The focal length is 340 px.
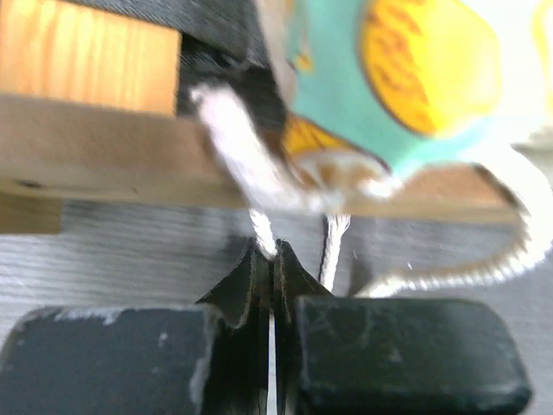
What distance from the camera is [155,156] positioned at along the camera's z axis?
0.063 meters

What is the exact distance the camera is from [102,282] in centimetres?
13.4

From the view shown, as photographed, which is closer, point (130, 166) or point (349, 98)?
point (349, 98)

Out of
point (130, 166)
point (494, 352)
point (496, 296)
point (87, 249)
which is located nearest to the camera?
point (494, 352)

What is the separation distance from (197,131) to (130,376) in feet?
0.151

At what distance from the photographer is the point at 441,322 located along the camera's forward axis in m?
0.033

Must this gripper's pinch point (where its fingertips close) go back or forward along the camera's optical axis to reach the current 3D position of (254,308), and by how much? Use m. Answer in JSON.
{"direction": "back", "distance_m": 0.070}

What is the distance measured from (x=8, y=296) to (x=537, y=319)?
28.3cm

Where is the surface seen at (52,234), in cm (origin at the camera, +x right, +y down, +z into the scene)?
(-8.7, 1.0, 12.9)

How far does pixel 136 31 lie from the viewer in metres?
0.073

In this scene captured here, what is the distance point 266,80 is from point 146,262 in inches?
3.94

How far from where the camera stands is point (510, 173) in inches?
2.55

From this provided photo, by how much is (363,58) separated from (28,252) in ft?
0.461

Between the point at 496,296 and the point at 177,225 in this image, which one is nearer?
the point at 177,225

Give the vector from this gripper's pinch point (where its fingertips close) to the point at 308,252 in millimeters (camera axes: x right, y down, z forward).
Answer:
(18, 3, 16)

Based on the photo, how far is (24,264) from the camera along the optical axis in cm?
12.6

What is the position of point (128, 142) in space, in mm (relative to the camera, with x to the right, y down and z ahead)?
(-27, -12, 62)

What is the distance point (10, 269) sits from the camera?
0.408 ft

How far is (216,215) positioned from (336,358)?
0.412ft

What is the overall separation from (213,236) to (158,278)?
0.029m

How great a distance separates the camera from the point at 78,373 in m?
0.030

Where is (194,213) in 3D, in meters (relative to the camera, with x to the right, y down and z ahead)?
(-0.036, 0.002, 0.149)

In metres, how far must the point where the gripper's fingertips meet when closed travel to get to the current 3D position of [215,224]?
0.027

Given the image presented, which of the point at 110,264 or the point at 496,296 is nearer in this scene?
the point at 110,264

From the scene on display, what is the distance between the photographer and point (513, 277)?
211 millimetres

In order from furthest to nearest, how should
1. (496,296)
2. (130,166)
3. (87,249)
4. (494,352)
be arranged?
(496,296), (87,249), (130,166), (494,352)

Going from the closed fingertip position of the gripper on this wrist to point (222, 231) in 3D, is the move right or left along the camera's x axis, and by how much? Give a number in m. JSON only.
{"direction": "left", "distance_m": 0.021}
